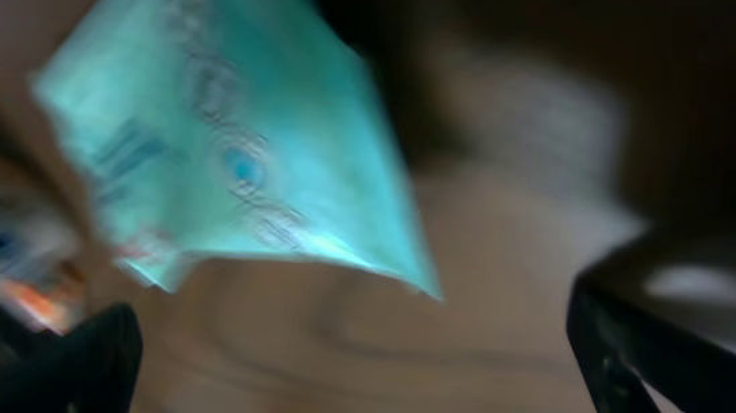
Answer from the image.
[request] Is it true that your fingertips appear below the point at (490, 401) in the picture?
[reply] no
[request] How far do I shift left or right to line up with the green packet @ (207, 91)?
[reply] 2.8 centimetres to the left
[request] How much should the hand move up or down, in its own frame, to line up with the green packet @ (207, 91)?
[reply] 4.9 centimetres up
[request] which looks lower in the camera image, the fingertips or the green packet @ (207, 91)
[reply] the fingertips
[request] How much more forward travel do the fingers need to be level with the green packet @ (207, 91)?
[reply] approximately 1.3 centimetres
